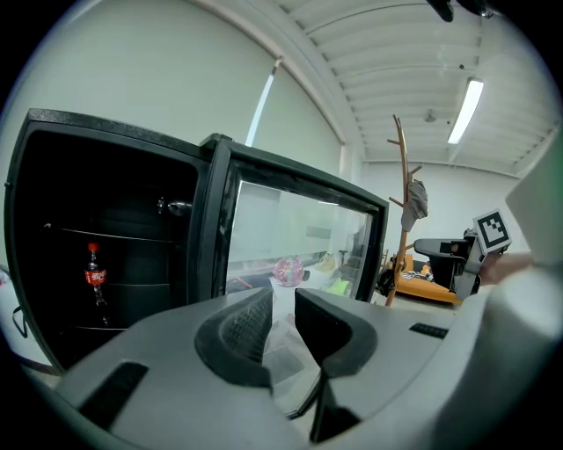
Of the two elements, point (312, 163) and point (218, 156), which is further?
point (312, 163)

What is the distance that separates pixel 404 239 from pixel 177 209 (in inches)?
33.69

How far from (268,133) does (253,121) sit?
0.513 ft

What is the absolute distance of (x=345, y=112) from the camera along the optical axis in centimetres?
160.7

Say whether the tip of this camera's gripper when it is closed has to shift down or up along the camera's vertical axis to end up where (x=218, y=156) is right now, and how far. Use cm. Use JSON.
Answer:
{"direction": "up", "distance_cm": 14.3}

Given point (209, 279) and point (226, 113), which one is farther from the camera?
point (226, 113)

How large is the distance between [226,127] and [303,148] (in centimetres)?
84.6

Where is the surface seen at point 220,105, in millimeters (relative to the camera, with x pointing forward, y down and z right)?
(630, -743, -399)

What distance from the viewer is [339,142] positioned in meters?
2.038

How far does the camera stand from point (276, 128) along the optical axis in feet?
3.269

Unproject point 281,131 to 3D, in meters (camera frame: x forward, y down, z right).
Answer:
(1.042, -0.815, -0.015)

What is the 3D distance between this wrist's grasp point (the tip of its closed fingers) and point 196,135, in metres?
0.873

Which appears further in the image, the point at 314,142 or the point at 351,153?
the point at 351,153

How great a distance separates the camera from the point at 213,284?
0.176 m

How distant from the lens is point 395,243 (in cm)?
218.0

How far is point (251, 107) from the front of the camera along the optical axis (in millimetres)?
786

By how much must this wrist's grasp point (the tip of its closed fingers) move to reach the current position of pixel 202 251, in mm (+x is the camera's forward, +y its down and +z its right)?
(51, -15, -117)

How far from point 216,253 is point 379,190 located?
3263mm

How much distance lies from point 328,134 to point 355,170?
3.119 ft

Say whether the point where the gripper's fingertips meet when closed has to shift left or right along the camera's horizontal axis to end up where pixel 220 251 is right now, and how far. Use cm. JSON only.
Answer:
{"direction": "left", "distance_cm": 10.1}

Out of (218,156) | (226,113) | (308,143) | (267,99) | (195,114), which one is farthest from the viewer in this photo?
(308,143)

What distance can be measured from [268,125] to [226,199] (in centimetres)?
106.5

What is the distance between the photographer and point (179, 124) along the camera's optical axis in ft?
1.644

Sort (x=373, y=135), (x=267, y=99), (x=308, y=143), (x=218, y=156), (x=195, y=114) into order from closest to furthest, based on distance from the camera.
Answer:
1. (x=218, y=156)
2. (x=195, y=114)
3. (x=267, y=99)
4. (x=308, y=143)
5. (x=373, y=135)

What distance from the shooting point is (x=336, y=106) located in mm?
1469

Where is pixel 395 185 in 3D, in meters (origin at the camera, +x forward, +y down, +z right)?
(2.283, -0.793, 2.374)

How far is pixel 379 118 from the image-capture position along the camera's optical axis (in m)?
1.573
